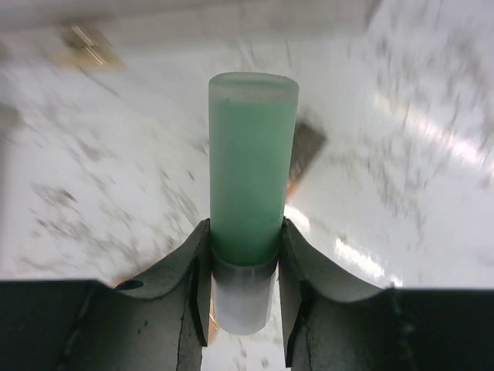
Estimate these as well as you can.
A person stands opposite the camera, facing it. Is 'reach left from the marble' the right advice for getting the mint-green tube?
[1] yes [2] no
1
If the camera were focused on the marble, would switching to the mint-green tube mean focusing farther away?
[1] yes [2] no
2
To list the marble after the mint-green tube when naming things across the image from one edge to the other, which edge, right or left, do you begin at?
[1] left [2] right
2
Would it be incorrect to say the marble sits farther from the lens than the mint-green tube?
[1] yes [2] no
2
